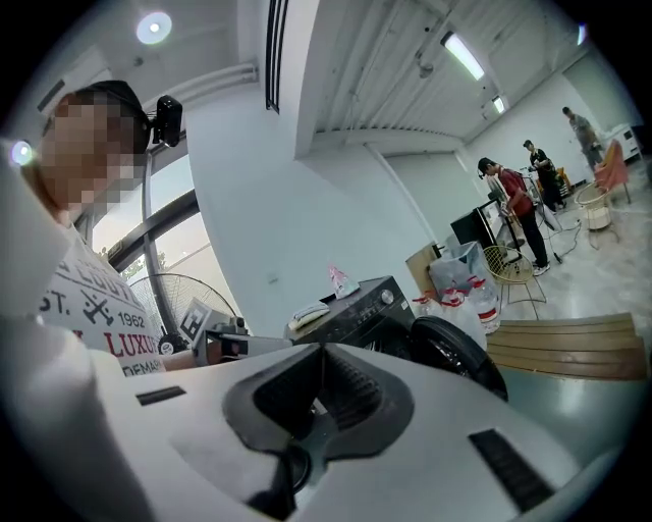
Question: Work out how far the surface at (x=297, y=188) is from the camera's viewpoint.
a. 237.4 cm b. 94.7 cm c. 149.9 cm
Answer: c

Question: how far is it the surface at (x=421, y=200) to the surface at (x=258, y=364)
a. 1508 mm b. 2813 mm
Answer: b

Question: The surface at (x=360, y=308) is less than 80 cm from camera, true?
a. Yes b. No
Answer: a

